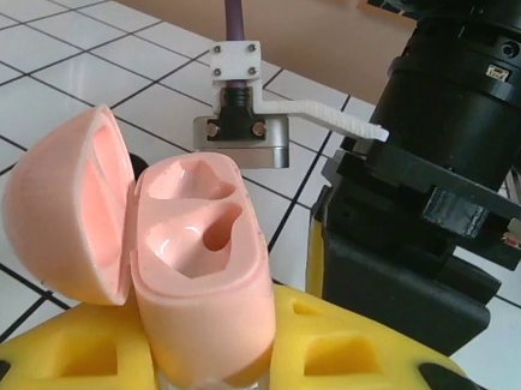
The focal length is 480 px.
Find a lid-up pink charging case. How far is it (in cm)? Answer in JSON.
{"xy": [85, 227], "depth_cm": 6.4}
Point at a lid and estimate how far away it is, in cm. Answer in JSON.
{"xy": [70, 187], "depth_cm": 6.3}
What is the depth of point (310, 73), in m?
0.730
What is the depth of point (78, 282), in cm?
6.4
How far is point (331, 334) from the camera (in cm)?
7.0
